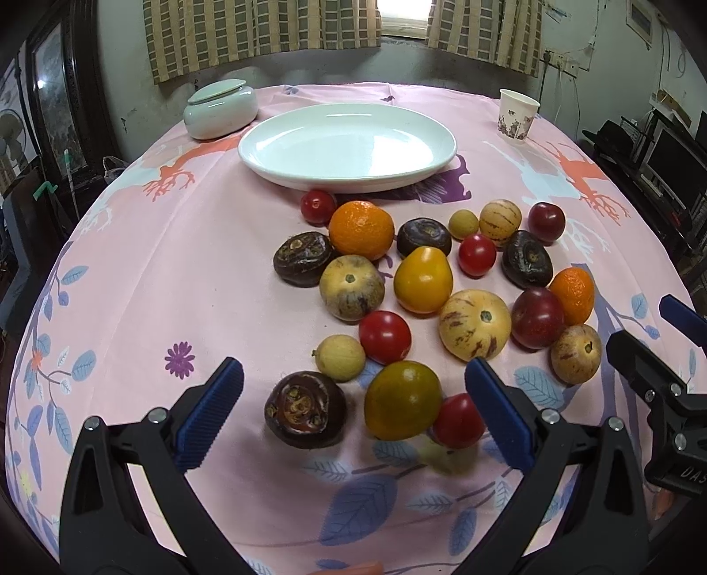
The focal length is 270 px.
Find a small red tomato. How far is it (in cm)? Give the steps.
Location: (384, 332)
Endpoints: (363, 347), (407, 325)
Apparent span = √((407 - 363)² + (347 - 325)²) = 49 px
Actual span ≈ 2.7 cm
Distance = focal length × actual span / apparent span = 270 × 2.7 / 49 = 14.9 cm
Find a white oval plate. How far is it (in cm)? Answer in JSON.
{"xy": [342, 148], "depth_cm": 30.8}
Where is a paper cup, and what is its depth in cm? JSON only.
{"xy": [519, 109], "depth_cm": 30.3}
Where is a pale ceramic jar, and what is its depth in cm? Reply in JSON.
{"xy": [224, 106], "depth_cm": 33.5}
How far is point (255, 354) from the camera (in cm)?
15.8
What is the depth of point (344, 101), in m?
0.43
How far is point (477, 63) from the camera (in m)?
0.73
